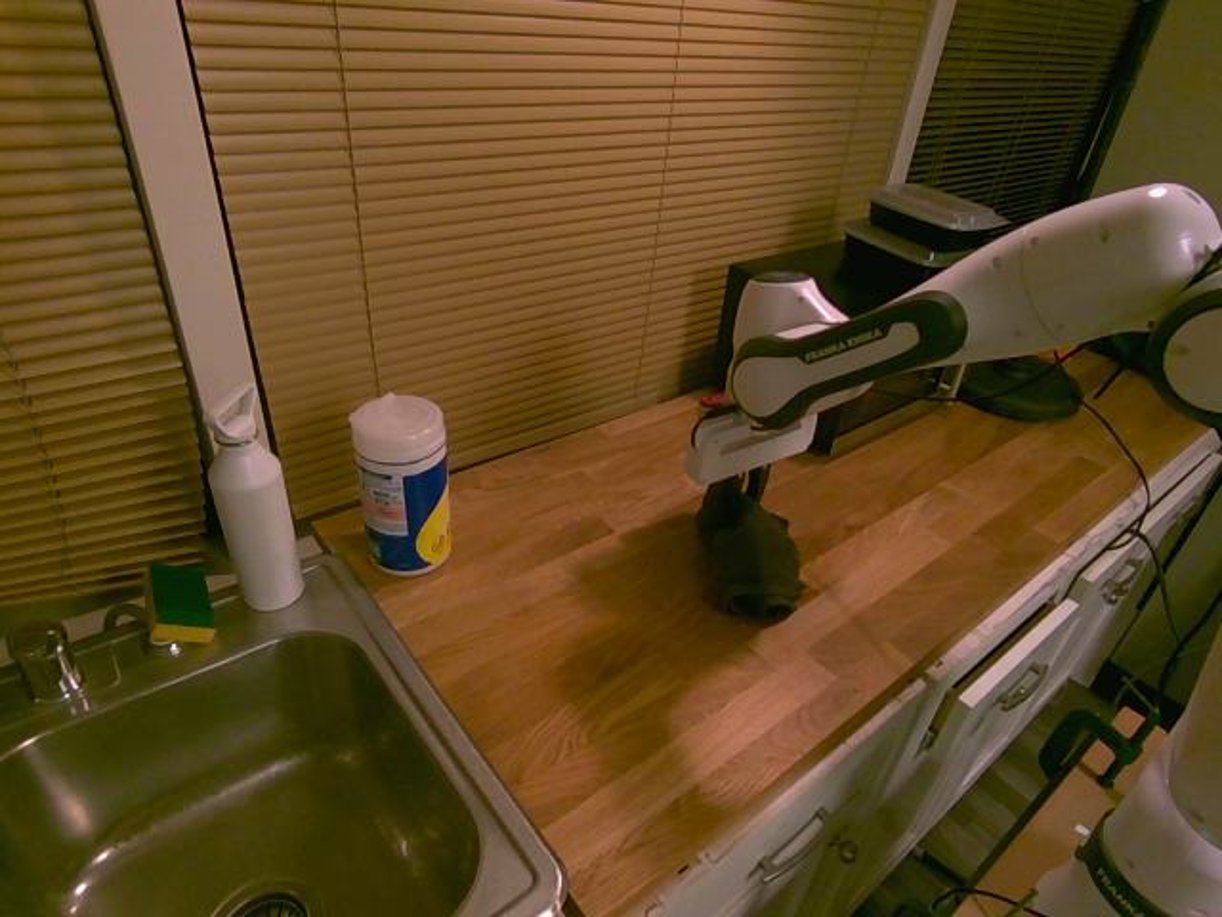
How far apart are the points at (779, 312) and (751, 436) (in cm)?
17.1
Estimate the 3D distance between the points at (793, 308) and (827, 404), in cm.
12.0
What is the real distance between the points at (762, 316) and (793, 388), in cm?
14.0
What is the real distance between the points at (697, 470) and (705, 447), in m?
0.03
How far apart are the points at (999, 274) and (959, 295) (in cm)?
3.3
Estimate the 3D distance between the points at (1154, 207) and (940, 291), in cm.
15.5
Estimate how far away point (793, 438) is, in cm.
100.3
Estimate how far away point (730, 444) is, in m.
0.94
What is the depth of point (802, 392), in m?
0.75
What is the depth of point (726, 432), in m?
0.93
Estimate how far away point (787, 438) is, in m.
1.00
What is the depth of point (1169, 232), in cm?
53.9
